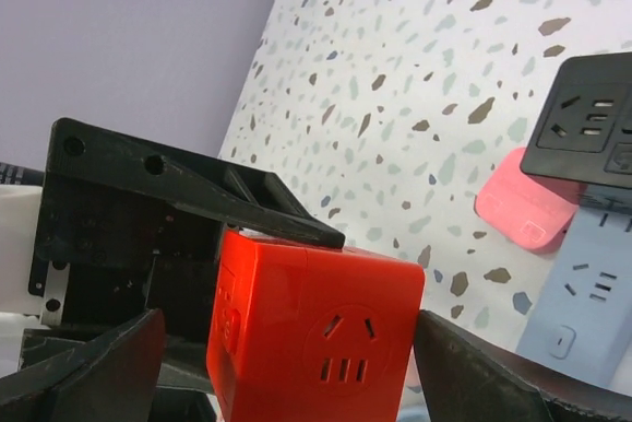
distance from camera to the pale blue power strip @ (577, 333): 23.3 centimetres
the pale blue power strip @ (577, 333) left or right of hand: right
